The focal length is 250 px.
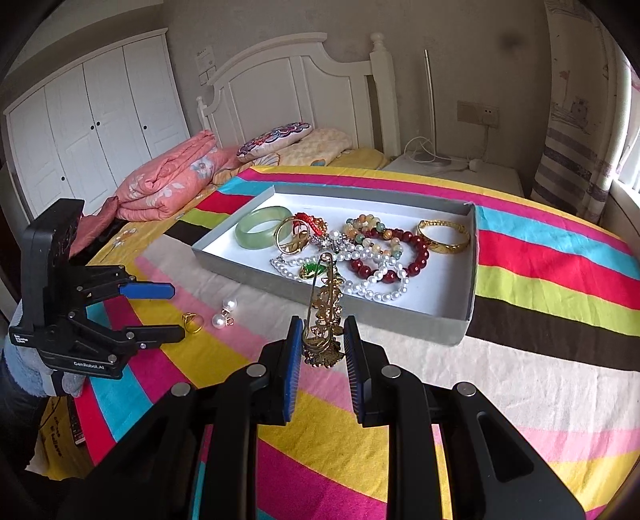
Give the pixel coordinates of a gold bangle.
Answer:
(443,236)

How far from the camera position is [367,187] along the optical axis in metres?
0.38

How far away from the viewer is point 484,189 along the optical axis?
324 mm

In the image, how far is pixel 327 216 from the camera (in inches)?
12.52

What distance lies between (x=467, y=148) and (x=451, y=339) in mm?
985

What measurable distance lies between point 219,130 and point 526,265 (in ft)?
6.46

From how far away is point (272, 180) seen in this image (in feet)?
1.59

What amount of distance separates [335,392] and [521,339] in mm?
150

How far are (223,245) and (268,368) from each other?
10.16 inches

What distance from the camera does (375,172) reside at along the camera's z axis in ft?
1.38

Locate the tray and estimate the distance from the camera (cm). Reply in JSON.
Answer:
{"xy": [440, 325], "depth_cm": 14.5}

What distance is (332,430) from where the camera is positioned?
128 millimetres

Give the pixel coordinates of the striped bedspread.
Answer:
[519,392]

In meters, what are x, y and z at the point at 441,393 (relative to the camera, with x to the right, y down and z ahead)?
(0.041, 0.044, 0.069)

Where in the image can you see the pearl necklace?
[372,284]

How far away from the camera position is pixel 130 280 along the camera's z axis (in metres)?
0.20

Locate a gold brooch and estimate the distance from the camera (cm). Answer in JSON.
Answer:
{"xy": [324, 316], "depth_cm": 12.9}

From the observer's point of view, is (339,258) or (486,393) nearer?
(486,393)

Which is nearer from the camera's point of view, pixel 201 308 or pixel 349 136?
pixel 201 308

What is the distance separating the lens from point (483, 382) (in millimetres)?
128

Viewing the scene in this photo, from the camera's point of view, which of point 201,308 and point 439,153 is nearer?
point 201,308

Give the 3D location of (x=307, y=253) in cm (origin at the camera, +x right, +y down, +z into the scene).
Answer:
(-1.5, -1.3, 26.5)
